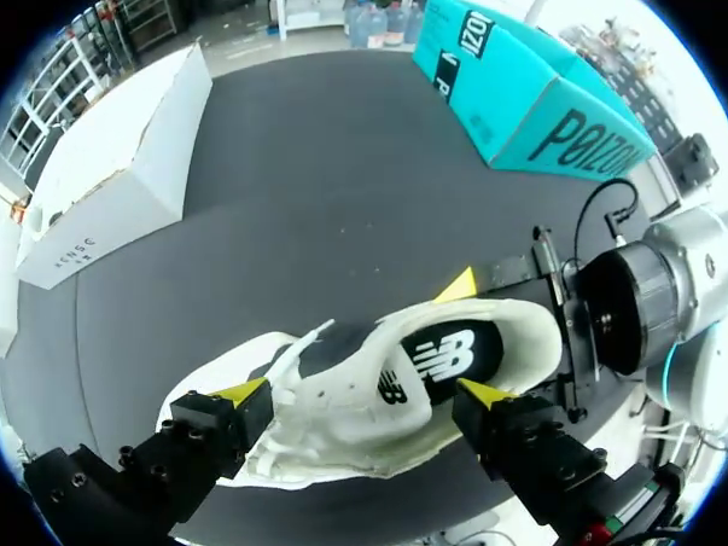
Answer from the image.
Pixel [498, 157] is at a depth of 247 mm.
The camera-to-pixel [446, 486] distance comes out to 169 mm.
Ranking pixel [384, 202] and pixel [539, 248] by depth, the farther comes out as pixel [384, 202].
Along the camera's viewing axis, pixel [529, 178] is 277 mm out.
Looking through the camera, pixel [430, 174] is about 257 mm away.
